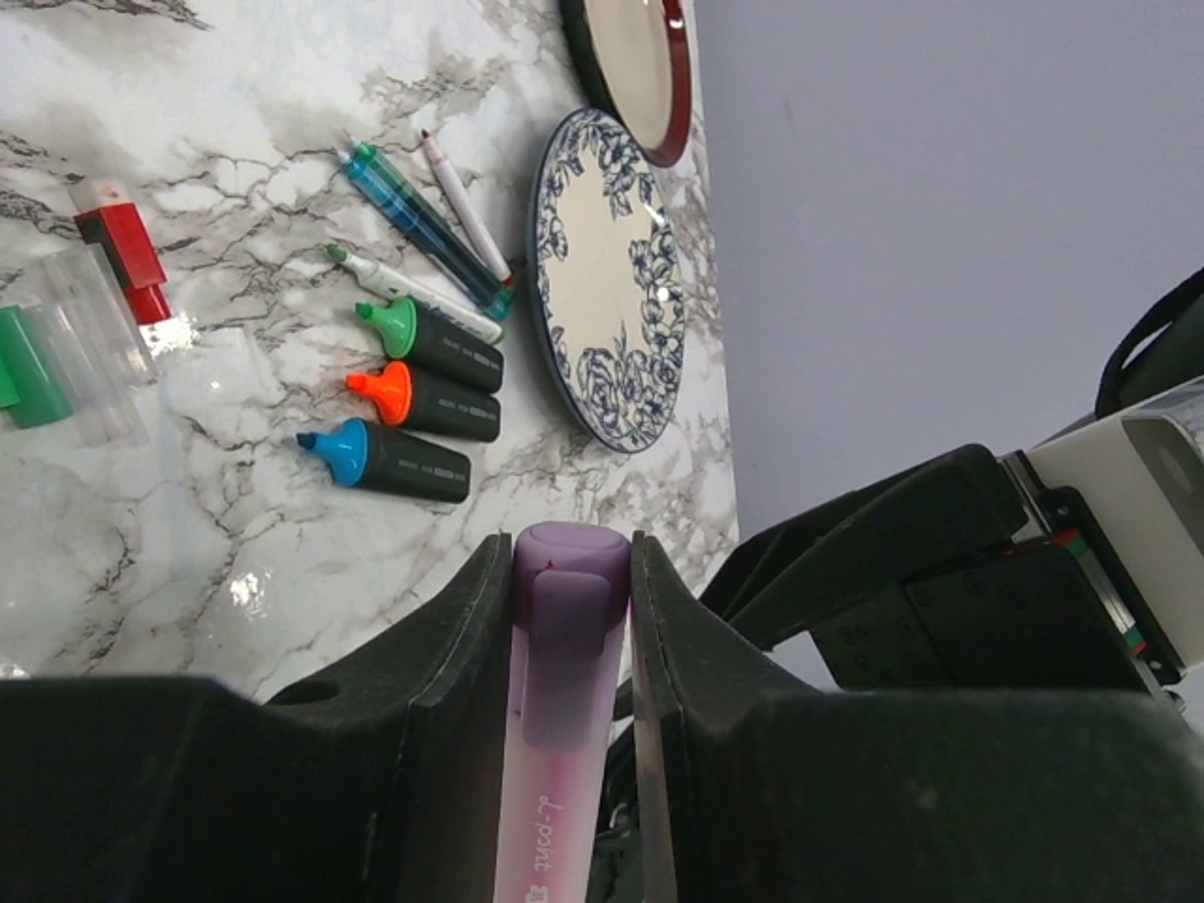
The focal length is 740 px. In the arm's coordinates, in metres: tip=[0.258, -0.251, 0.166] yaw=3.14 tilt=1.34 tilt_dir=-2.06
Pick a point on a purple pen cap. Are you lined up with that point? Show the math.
Purple pen cap: at (570, 565)
Spot straight below the gripper: (128, 561)
Error right in the picture ≈ -0.012 m (as if seen from straight overhead; perspective puts the point's pixel right of the landing spot)
Error up in the picture ≈ -0.003 m
Picture right, in the arm's axes = (cos(yaw), sin(yaw)) = (cos(3.14), sin(3.14)) = (-1.000, 0.002)
Picture up, in the arm's axes = (-sin(yaw), cos(yaw)) = (-0.002, -1.000)
Move = error right × picture right + error up × picture up = -0.012 × (-1.000, 0.002) + (-0.003) × (-0.002, -1.000) = (0.012, 0.003) m
Target = tip + move = (0.258, -0.251) + (0.012, 0.003) = (0.270, -0.248) m
Distance to move = √(0.012² + 0.003²) = 0.012 m
Lined up (within 0.02 m)? 0.012 < 0.02, so yes
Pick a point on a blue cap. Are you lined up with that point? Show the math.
Blue cap: at (345, 450)
Spot straight below the gripper: (128, 561)
Error right in the picture ≈ 0.067 m
Error up in the picture ≈ 0.042 m
Picture right, in the arm's axes = (cos(yaw), sin(yaw)) = (cos(3.14), sin(3.14)) = (-1.000, 0.002)
Picture up, in the arm's axes = (-sin(yaw), cos(yaw)) = (-0.002, -1.000)
Move = error right × picture right + error up × picture up = 0.067 × (-1.000, 0.002) + 0.042 × (-0.002, -1.000) = (-0.067, -0.042) m
Target = tip + move = (0.258, -0.251) + (-0.067, -0.042) = (0.191, -0.293) m
Distance to move = √((-0.067)² + (-0.042)²) = 0.079 m
Lined up (within 0.02 m)? 0.079 ≥ 0.02, so no
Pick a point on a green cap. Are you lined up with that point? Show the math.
Green cap: at (396, 320)
Spot straight below the gripper: (128, 561)
Error right in the picture ≈ 0.089 m
Error up in the picture ≈ 0.099 m
Picture right, in the arm's axes = (cos(yaw), sin(yaw)) = (cos(3.14), sin(3.14)) = (-1.000, 0.002)
Picture up, in the arm's axes = (-sin(yaw), cos(yaw)) = (-0.002, -1.000)
Move = error right × picture right + error up × picture up = 0.089 × (-1.000, 0.002) + 0.099 × (-0.002, -1.000) = (-0.089, -0.099) m
Target = tip + move = (0.258, -0.251) + (-0.089, -0.099) = (0.169, -0.350) m
Distance to move = √((-0.089)² + (-0.099)²) = 0.133 m
Lined up (within 0.02 m)? 0.133 ≥ 0.02, so no
